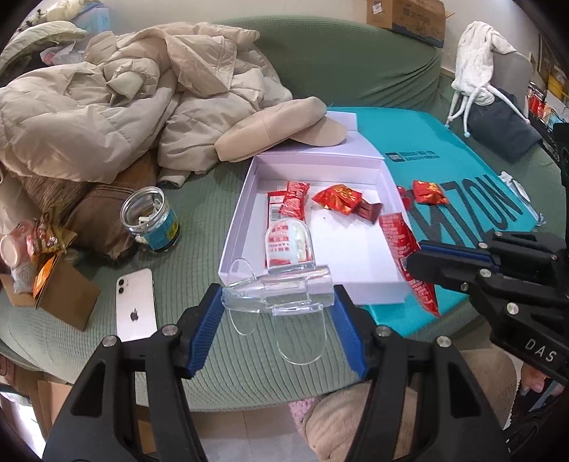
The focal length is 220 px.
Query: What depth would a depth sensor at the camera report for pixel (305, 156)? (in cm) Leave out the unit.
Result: 34.6
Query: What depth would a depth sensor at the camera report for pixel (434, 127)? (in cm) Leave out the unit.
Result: 55.9
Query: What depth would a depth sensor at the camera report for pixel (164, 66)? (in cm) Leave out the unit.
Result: 33.7
